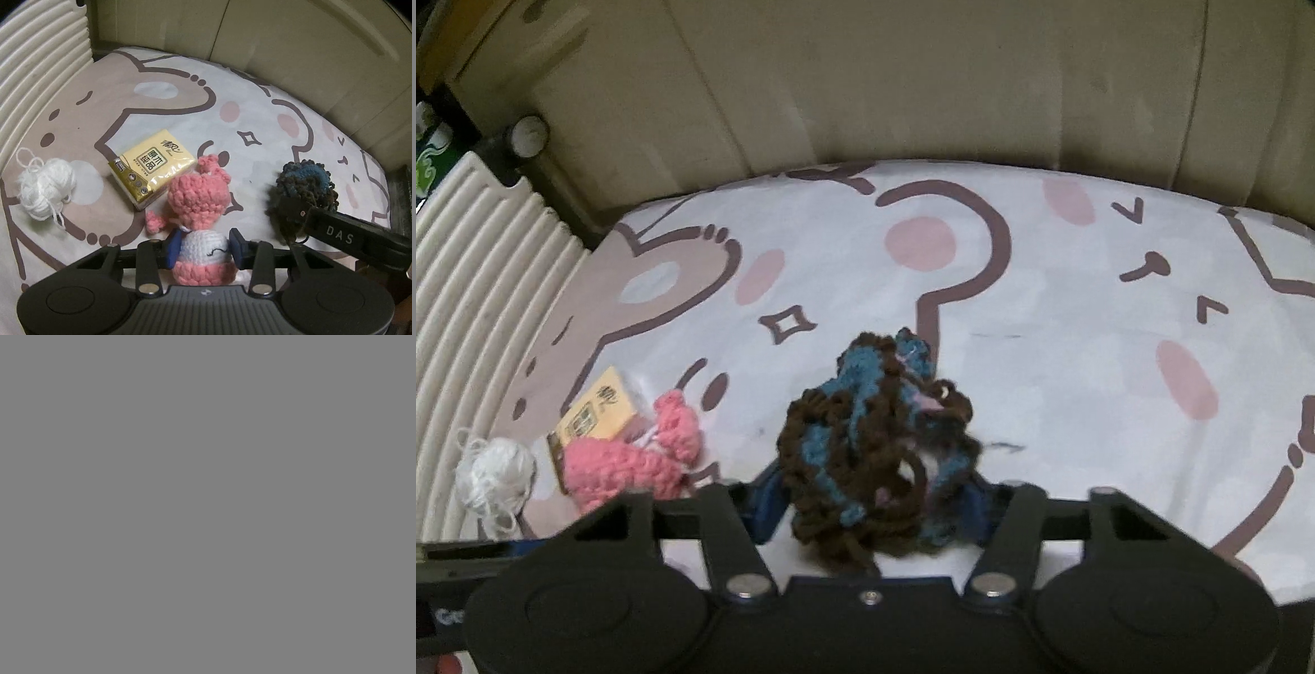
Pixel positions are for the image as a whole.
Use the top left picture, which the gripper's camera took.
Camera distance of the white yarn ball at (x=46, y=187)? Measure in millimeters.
I'd estimate 125 mm.
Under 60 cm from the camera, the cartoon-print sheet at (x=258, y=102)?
yes
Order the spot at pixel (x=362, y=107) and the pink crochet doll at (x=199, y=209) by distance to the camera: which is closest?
The pink crochet doll at (x=199, y=209), it seems.
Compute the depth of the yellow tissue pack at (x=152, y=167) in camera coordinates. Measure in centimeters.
The yellow tissue pack at (x=152, y=167) sits about 18 cm away.
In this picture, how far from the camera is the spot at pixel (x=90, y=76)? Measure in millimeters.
243 mm or so.
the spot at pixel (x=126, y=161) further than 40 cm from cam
no
